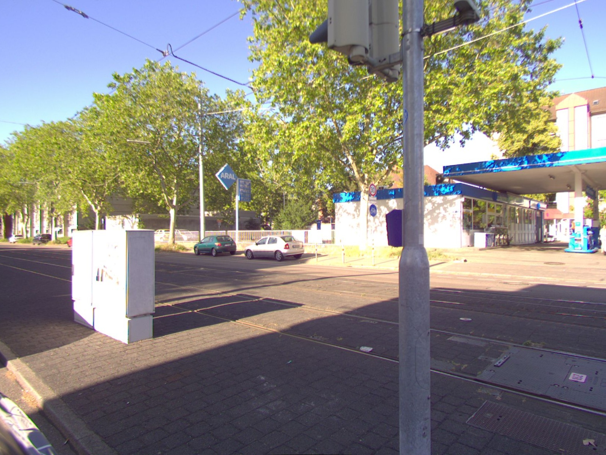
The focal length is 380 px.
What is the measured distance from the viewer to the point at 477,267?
15417 millimetres

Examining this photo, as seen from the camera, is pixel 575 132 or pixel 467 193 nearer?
pixel 467 193

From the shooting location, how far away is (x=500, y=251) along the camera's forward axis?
2119 centimetres

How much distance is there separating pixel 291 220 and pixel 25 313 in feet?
89.3

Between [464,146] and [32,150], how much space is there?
45.5m

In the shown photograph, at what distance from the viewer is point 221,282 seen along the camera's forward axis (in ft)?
34.8

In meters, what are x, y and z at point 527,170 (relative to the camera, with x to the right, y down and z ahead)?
(12.62, -3.10, 20.90)

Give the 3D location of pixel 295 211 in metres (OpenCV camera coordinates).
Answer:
(-0.58, -1.42, 33.53)

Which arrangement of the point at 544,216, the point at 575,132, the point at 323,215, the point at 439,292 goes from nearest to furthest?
the point at 439,292
the point at 544,216
the point at 575,132
the point at 323,215

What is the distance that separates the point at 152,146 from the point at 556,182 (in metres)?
30.4

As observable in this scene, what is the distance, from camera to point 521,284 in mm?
10386

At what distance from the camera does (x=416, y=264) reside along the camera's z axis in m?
17.3

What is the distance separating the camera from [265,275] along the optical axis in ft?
40.8

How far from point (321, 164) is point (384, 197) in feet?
16.4

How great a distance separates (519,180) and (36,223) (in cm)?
8862

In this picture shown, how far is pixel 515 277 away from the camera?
1293 centimetres

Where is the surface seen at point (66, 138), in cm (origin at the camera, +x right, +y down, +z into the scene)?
(-2681, -978, 4357)

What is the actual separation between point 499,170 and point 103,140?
26734mm

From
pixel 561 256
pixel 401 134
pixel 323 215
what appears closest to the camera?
pixel 401 134

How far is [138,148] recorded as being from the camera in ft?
96.6

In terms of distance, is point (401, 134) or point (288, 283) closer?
point (401, 134)

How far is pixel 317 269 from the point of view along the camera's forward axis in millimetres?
15974

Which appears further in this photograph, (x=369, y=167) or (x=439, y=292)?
(x=369, y=167)
